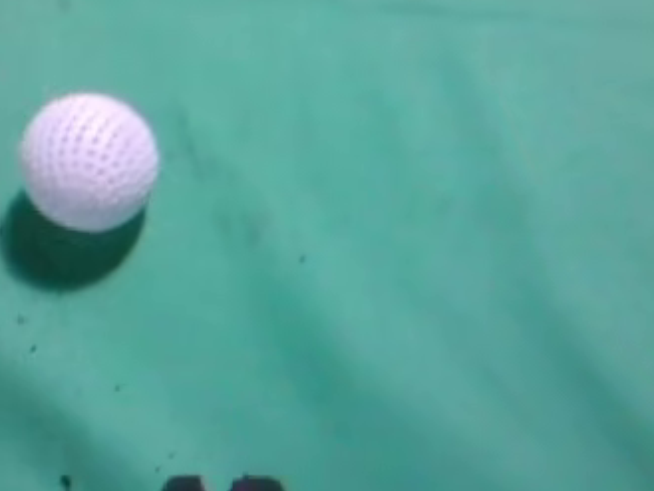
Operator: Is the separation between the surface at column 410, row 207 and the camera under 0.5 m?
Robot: Yes
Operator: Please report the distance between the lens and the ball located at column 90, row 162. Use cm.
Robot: 26.3 cm
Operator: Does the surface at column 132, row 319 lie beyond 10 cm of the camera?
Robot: Yes
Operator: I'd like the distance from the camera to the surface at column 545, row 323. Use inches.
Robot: 11.2 in
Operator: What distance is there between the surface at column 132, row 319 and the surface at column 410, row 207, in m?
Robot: 0.090 m
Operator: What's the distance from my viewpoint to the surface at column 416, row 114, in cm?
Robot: 31.0 cm
